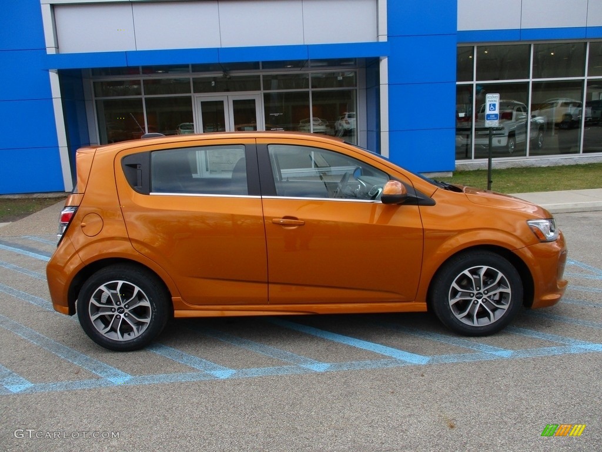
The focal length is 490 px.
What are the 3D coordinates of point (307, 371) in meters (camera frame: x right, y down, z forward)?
(0.05, 1.12, 3.77)

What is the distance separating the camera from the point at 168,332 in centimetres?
464

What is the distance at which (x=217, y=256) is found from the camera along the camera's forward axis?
4.05 m

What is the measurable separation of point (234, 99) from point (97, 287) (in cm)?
1139

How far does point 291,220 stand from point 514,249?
74.1 inches

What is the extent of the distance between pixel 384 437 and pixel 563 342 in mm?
2069

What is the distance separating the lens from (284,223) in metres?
3.99

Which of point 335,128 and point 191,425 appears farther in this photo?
point 335,128

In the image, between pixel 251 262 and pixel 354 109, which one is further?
pixel 354 109

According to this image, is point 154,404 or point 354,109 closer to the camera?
point 154,404

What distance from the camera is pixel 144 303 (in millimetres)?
4105

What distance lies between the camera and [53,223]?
9758 millimetres

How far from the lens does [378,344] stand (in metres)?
4.19

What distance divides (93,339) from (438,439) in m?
2.90

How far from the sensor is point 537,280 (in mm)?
4137

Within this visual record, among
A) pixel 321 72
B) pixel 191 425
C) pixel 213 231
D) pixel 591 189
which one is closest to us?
pixel 191 425

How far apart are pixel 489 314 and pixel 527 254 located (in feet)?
1.95

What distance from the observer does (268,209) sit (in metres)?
4.04

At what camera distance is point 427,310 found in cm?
428

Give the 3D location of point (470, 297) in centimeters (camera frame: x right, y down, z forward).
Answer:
(144, 61, 413)

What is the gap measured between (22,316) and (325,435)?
12.4 feet

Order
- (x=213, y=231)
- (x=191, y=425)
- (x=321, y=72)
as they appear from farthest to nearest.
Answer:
(x=321, y=72) > (x=213, y=231) > (x=191, y=425)

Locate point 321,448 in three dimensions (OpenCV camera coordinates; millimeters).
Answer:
(118, 1295, 2848)
